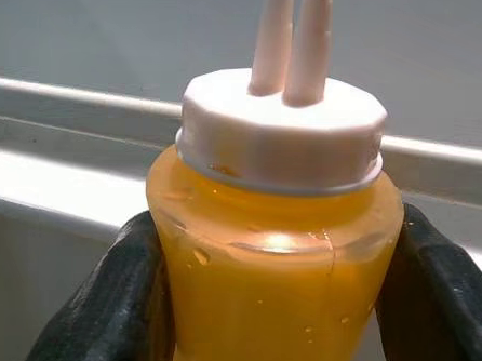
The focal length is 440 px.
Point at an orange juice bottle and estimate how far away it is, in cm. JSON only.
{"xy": [276, 209], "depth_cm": 6.5}
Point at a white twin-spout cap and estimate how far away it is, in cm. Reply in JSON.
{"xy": [273, 128], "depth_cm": 5.9}
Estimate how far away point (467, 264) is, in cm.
6.7
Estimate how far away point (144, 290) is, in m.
0.063
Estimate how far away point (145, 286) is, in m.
0.063
